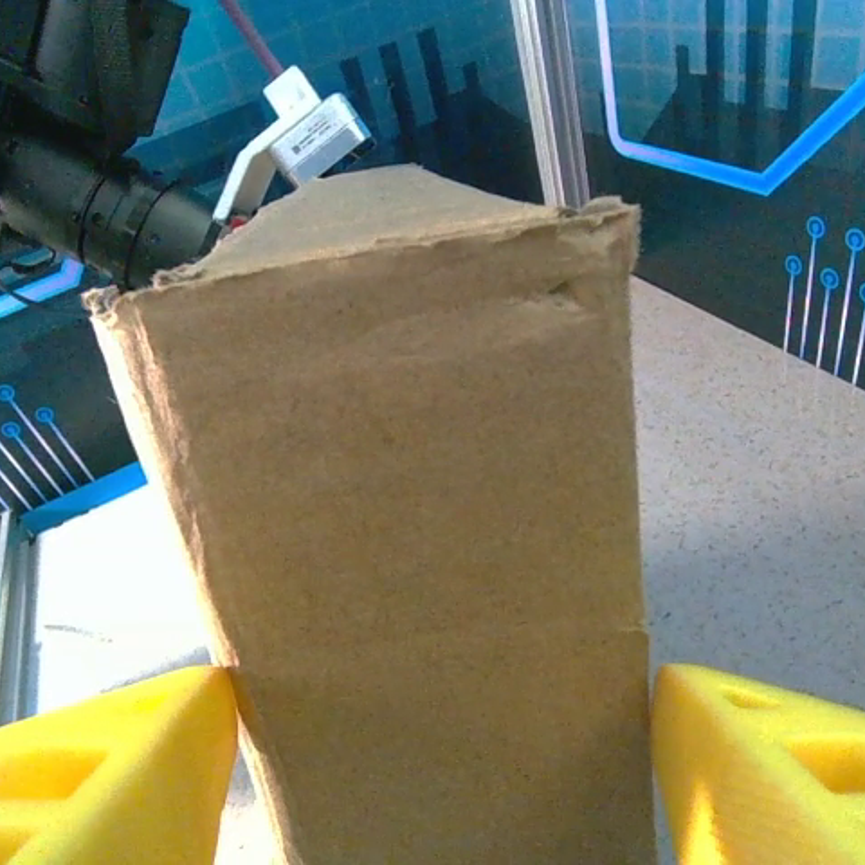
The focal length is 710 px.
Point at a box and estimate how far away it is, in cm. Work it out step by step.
Position in the image: (377, 395)
Edge pixels: (177, 525), (637, 513)
Size in pixels = sqrt((637 - 177)^2 + (525 - 513)^2) = 460 px
Real size: about 5.3 cm
Depth = focal length * real size / size in pixels = 710 * 5.3 / 460 = 8.2 cm
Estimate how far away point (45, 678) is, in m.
0.567
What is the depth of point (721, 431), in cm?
58.5
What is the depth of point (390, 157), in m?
0.754
